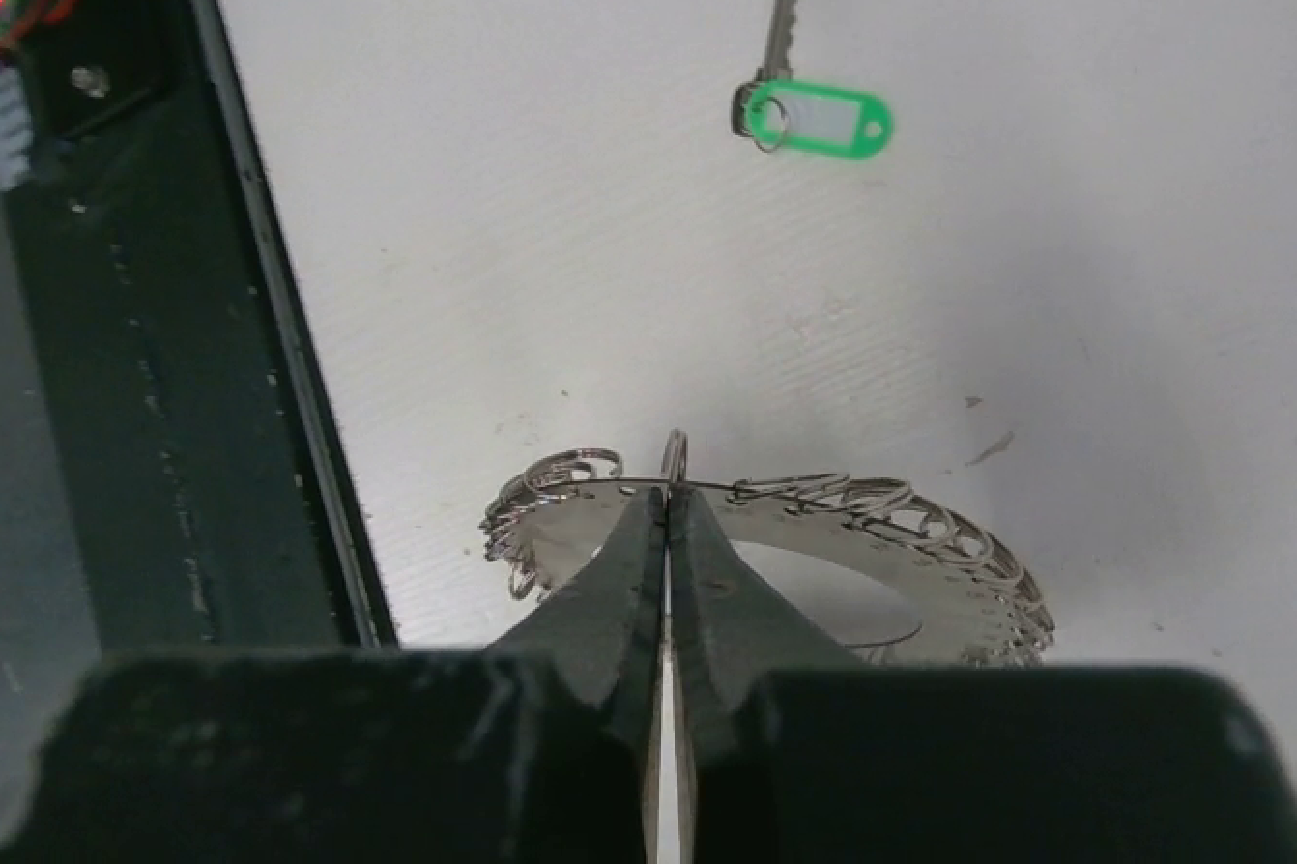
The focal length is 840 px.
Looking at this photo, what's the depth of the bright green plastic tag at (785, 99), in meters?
0.284 meters

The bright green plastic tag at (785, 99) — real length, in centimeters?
5.0 centimeters

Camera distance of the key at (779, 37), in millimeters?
285 millimeters

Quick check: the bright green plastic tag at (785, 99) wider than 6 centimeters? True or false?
False

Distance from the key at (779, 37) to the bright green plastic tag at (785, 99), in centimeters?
2.2 centimeters

